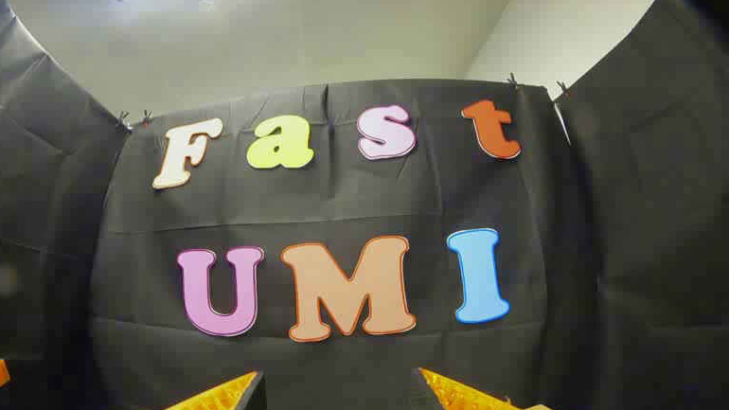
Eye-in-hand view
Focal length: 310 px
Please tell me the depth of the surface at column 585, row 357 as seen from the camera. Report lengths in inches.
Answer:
27.1 inches
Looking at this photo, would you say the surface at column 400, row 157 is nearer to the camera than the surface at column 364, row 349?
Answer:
no
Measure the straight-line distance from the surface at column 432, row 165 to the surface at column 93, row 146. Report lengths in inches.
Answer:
49.7 inches
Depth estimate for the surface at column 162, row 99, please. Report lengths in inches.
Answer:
89.0 inches
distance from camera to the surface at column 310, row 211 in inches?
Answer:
35.2 inches
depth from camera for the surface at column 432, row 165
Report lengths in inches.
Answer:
37.7 inches
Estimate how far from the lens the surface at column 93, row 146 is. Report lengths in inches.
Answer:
34.1 inches
